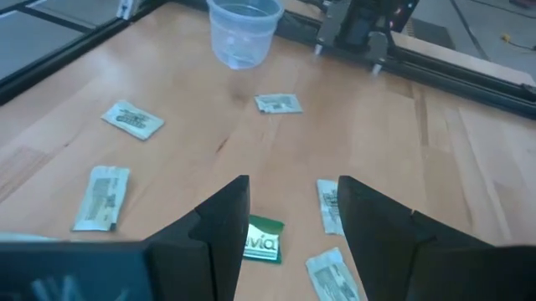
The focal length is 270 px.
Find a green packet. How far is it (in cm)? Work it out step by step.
Pixel: (263, 246)
Edge pixels: (262, 260), (268, 219)
Span in pixels = sqrt((268 - 262)^2 + (260 - 219)^2) = 41 px
True span: about 3.6 cm
Depth = focal length * true span / span in pixels = 270 * 3.6 / 41 = 23.7 cm
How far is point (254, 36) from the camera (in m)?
0.359
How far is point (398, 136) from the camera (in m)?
0.369
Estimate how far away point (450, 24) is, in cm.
287.3
